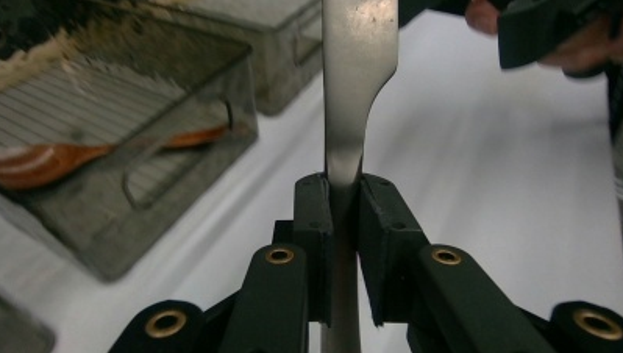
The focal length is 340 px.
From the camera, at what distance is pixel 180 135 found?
0.259m

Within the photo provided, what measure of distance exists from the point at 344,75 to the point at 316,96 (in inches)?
9.09

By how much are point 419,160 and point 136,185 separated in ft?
0.693

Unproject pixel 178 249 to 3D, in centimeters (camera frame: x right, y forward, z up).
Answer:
(-8.2, 20.8, -4.5)

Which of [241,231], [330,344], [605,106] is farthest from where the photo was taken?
[605,106]

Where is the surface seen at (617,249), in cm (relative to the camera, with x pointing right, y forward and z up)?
(19.6, 21.4, -4.7)

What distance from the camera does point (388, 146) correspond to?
0.275 m

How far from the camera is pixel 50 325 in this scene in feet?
0.574

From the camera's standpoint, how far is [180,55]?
0.263 m

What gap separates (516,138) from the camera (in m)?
0.284

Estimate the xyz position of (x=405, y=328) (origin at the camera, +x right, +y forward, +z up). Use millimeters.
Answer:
(50, 178, -81)

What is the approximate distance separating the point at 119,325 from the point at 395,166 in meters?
0.205

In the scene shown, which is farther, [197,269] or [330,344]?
[197,269]

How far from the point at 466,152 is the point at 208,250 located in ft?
0.686

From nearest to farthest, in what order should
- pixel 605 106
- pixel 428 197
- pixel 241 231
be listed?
1. pixel 241 231
2. pixel 428 197
3. pixel 605 106

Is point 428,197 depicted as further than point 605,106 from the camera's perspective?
No

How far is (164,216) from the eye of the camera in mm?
205

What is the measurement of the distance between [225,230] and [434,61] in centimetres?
28.8

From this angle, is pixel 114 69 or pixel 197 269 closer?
pixel 197 269

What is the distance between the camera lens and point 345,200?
0.100m

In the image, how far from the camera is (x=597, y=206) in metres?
0.237

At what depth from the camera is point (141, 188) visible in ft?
0.781

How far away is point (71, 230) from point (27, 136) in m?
0.184
